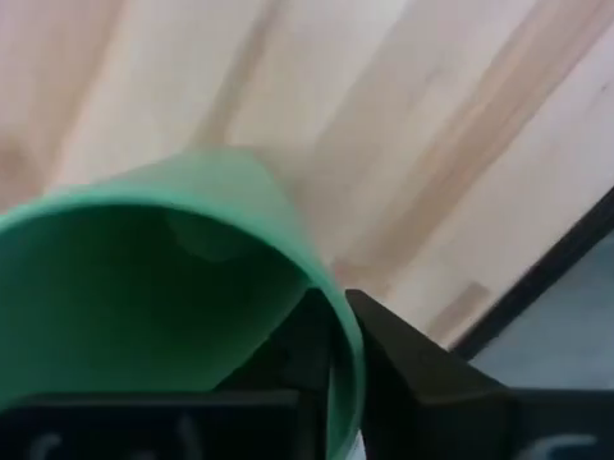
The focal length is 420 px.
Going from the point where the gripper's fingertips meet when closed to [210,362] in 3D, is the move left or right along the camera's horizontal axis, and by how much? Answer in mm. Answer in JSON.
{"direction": "left", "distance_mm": 40}

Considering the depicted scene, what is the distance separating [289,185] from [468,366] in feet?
0.485

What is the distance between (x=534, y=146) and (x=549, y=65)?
38 millimetres

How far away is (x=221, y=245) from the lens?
206 mm

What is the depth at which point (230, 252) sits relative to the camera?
20.8 cm

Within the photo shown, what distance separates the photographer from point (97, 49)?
0.540ft

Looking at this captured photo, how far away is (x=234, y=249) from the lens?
20.8 centimetres

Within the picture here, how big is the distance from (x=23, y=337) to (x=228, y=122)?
121mm

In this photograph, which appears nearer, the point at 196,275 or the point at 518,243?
the point at 196,275

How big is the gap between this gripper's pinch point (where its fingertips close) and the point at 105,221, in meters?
0.086

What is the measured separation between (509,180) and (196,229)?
0.527 feet

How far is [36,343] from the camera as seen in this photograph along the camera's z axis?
0.098 metres

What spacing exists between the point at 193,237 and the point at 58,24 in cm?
10.3

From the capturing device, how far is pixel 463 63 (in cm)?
18.4

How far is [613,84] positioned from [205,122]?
0.623ft

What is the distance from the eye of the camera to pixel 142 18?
6.36 inches

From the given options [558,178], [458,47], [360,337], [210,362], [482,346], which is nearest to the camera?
[360,337]

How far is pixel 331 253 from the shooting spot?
0.736 ft

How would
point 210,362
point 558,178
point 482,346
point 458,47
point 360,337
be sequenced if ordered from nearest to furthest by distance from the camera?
point 360,337 → point 210,362 → point 458,47 → point 558,178 → point 482,346

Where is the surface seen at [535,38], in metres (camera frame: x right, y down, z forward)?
(0.099, -0.083, 0.182)

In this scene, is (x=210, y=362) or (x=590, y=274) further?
(x=590, y=274)

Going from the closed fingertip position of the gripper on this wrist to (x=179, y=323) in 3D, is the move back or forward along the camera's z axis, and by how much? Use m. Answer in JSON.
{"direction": "forward", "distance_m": 0.043}

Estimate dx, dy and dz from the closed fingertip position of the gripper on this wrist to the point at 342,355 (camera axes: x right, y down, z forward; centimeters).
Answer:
(0.0, 0.7, -2.1)

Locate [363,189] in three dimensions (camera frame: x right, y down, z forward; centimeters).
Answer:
(2.8, -2.0, 20.8)

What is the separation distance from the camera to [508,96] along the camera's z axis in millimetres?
193

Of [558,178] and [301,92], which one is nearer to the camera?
[301,92]

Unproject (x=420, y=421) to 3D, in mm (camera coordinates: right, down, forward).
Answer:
(15, 25, 53)
